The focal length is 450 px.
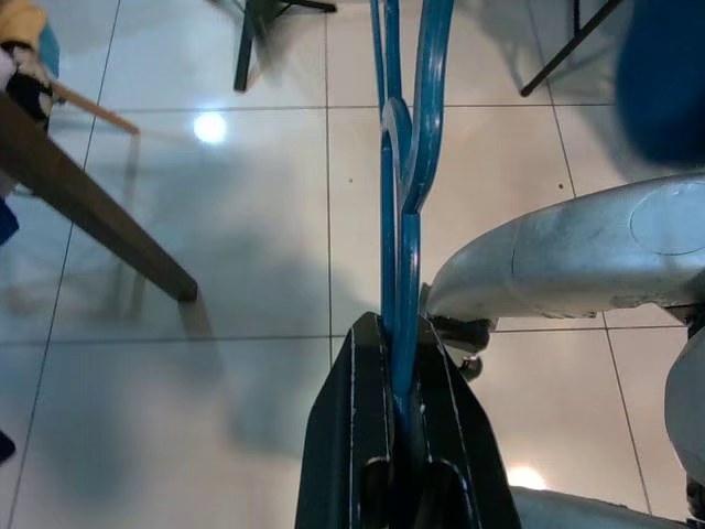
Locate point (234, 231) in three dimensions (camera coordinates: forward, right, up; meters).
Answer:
(0.904, -0.248, 0.060)

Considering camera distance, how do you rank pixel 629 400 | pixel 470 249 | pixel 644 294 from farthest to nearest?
pixel 629 400
pixel 470 249
pixel 644 294

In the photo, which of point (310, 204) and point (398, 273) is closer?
point (398, 273)

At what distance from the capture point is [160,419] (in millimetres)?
815

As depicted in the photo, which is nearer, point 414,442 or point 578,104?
point 414,442

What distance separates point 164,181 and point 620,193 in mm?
849

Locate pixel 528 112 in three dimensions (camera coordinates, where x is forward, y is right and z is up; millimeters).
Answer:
(1053, 402, 350)

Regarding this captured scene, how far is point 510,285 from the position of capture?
378mm

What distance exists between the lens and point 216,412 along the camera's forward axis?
0.82 meters

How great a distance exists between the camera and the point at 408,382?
0.07 m

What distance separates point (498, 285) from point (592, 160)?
2.594ft

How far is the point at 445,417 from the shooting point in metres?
0.07

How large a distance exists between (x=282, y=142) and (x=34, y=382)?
0.67 meters

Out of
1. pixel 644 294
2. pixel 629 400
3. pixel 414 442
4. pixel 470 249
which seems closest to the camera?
pixel 414 442

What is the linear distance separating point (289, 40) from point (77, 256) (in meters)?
0.70

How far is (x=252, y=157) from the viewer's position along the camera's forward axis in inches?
38.53

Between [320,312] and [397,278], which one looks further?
[320,312]

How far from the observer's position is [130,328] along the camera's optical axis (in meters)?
0.84

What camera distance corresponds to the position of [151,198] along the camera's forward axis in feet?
2.96

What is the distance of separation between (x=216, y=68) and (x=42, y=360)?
72.8 centimetres

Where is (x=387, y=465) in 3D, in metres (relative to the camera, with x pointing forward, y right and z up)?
(0.064, 0.004, -0.029)

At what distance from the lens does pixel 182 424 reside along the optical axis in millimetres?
813

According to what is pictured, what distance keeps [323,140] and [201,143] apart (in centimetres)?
26.7
